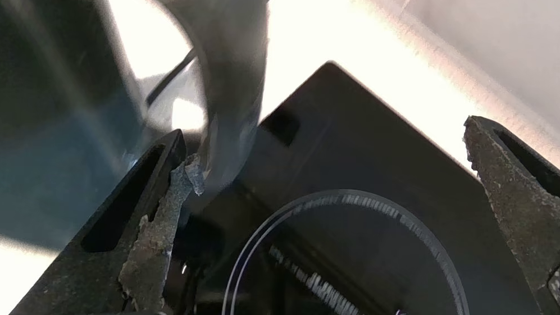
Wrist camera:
(1) Looking at this photo, what's the depth of the surface at <409, 219>?
(A) 11.4 inches
(B) 16.8 inches
Solution: A
(2) Looking at this photo, what's the depth of the surface at <191, 302>?
(A) 20.2 inches
(B) 43.2 inches
(C) 9.5 inches
Solution: C
(3) Looking at this photo, what's the depth of the surface at <484, 269>?
(A) 23.1 inches
(B) 11.3 inches
Solution: B
